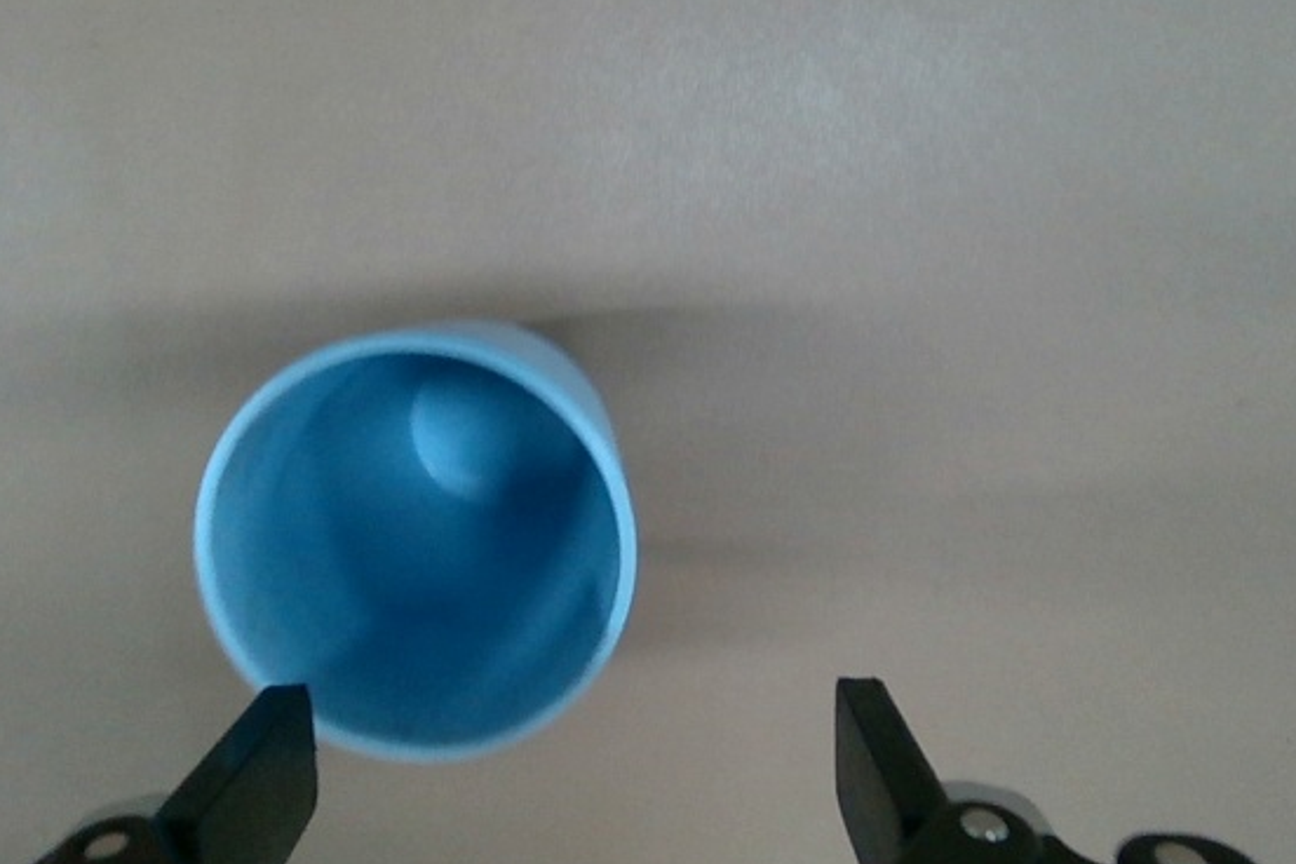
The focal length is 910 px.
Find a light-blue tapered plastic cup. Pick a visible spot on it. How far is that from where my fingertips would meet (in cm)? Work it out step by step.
Where the fingertips would meet: pixel (575, 700), depth ≈ 16.4 cm
Light-blue tapered plastic cup: pixel (419, 517), depth ≈ 24.7 cm
Forward = object depth − fingertip depth = 24.7 − 16.4 = 8.3 cm
Right of the fingertips ≈ -4.8 cm
Down from the fingertips ≈ -2.0 cm
Total distance = √(forward² + right² + down²) = √(8.3² + (-4.8)² + (-2.0)²) = 9.8 cm
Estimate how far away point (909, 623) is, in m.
0.265
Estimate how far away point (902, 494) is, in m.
0.258
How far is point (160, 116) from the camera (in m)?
0.242
